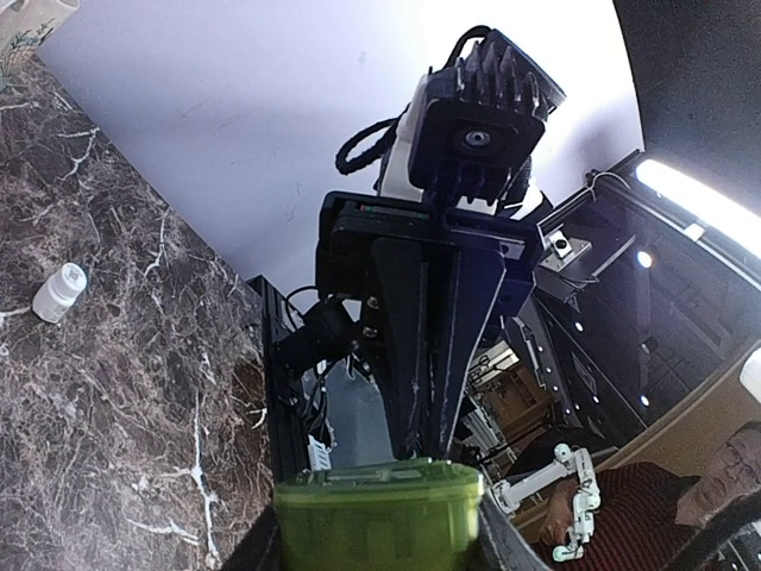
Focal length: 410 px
1. Please provide the camera-relative position of the white bottle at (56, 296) as an (x, y, z) triple in meters, using the convention x right, y up, z backward.
(-0.242, -0.008, -0.250)
